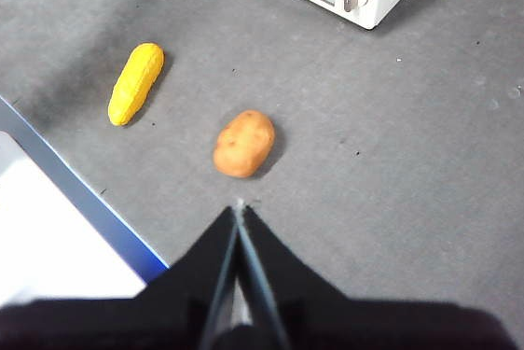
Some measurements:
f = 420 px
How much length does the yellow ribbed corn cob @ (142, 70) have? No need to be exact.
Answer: About 13 centimeters.
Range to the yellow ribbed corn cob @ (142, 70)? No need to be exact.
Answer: It's about 58 centimeters away.
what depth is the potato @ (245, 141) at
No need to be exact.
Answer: The depth is 49 centimeters.
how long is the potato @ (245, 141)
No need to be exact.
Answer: I'd say 9 centimeters.
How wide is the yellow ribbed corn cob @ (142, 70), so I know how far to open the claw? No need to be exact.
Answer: It's about 4 centimeters across.
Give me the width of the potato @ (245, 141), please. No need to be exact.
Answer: About 6 centimeters.
